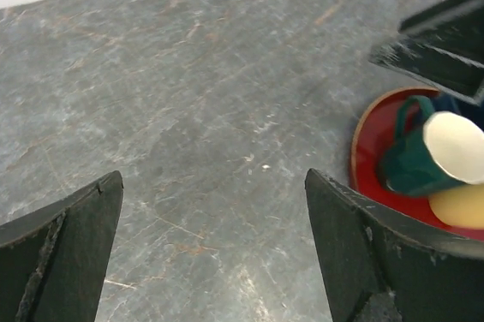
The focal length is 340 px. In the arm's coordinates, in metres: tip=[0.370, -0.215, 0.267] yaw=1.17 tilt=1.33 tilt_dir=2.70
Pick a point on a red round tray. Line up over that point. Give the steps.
Red round tray: at (373, 134)
Going straight down, the gripper lands at: (178, 250)
Offset right in the picture ≈ 0.273 m
Offset up in the picture ≈ 0.166 m
Picture right, in the arm's axes = (cos(yaw), sin(yaw)) = (cos(1.17), sin(1.17)) = (0.390, 0.921)
Picture up, in the arm's axes = (-sin(yaw), cos(yaw)) = (-0.921, 0.390)
Move = offset right × picture right + offset up × picture up = 0.273 × (0.390, 0.921) + 0.166 × (-0.921, 0.390) = (-0.046, 0.316) m
Goal = tip + move = (0.370, -0.215) + (-0.046, 0.316) = (0.324, 0.101) m
Length of the move = √((-0.046)² + 0.316²) = 0.319 m
Lined up already (within 0.02 m)? 0.319 ≥ 0.02, so no
